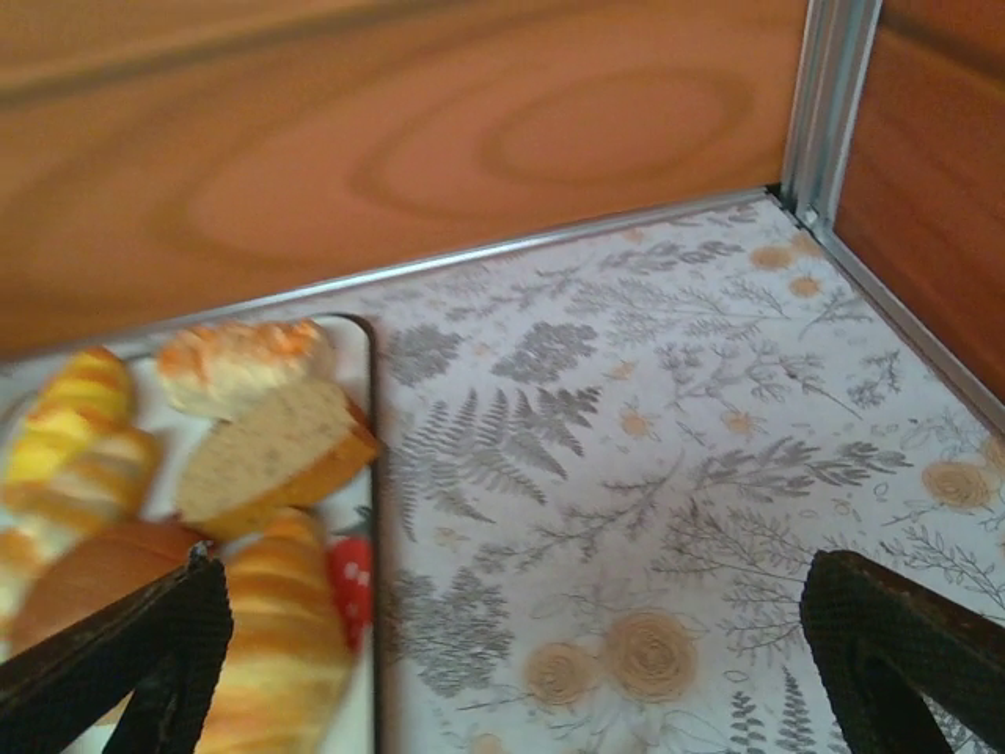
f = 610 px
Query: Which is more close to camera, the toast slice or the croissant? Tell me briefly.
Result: Should be the croissant.
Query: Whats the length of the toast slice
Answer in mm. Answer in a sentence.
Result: My estimate is 110mm.
